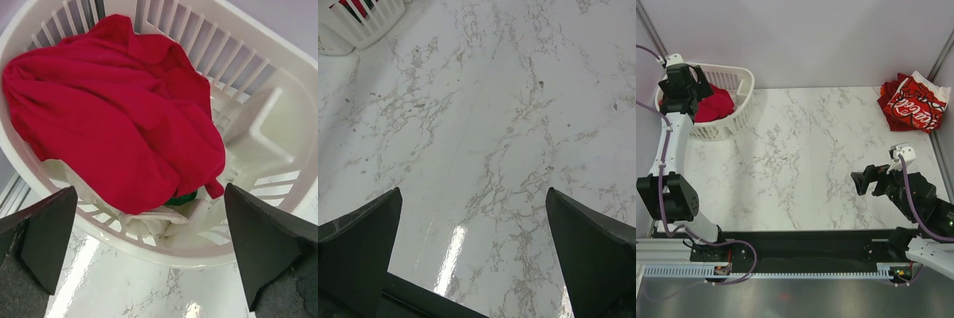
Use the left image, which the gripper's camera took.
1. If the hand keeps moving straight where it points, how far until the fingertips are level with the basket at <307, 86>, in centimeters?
21.1 cm
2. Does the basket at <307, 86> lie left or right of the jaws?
right
